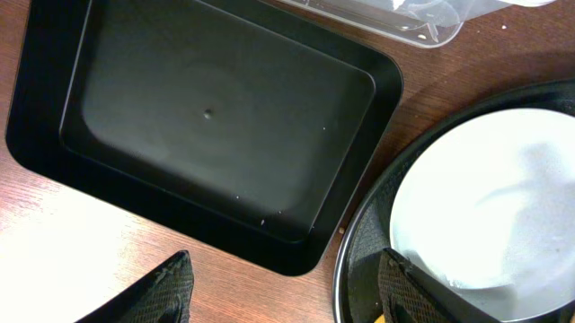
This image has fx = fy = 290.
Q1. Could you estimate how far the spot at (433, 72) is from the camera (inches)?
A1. 9.4 inches

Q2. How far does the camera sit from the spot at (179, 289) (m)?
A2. 0.083 meters

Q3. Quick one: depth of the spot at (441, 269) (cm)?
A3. 27.0 centimeters

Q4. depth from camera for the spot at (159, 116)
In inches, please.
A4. 10.2 inches

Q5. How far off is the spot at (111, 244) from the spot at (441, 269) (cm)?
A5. 32.1 centimeters

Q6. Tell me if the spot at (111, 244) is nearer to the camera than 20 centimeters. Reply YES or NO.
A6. NO

